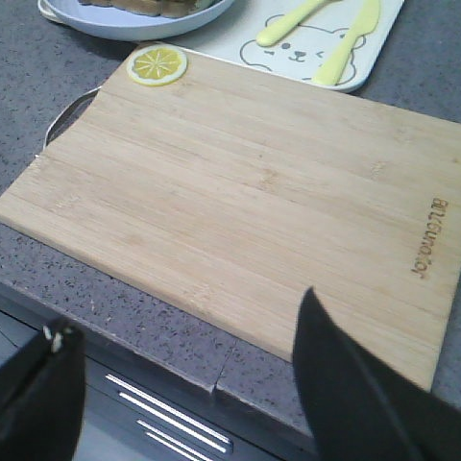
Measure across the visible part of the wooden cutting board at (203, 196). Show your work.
Real size ≈ 32.5 cm
Edges: (43, 153), (460, 265)
Size in the image = √((460 - 43)² + (265 - 153)²) = 432 px
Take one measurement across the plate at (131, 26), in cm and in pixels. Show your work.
Real size ≈ 15.9 cm
Edges: (60, 20), (211, 20)
Size in the image = 211 - 60 = 151 px
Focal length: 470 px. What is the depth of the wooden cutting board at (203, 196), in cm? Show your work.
Distance from the camera = focal length × real size / size in the image = 470 × 32.5 / 432 = 35.4 cm
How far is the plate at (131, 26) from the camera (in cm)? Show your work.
Distance from the camera = focal length × real size / size in the image = 470 × 15.9 / 151 = 49.5 cm
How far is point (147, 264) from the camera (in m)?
0.336
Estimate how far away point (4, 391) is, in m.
0.080
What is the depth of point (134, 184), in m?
0.377
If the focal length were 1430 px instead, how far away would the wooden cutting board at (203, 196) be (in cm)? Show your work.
Distance from the camera = focal length × real size / size in the image = 1430 × 32.5 / 432 = 107.6 cm
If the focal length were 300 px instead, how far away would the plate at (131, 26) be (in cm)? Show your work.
Distance from the camera = focal length × real size / size in the image = 300 × 15.9 / 151 = 31.6 cm
